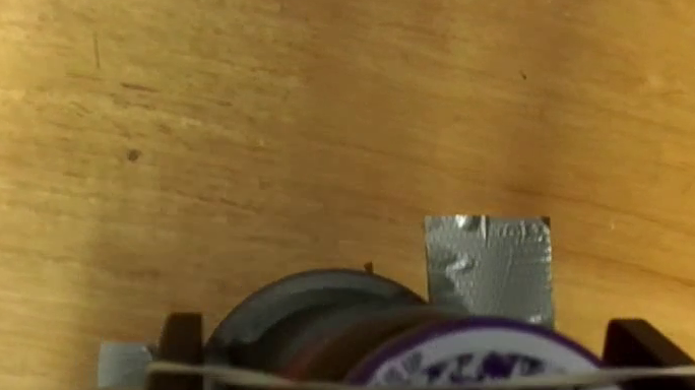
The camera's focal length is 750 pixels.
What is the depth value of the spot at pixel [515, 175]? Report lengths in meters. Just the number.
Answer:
0.288
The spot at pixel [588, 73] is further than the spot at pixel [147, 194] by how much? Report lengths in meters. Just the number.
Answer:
0.047
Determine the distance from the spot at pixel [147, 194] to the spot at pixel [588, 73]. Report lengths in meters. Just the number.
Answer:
0.173
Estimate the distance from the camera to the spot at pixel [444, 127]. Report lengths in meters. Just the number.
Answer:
0.284
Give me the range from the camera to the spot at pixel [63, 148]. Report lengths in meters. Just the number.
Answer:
0.249
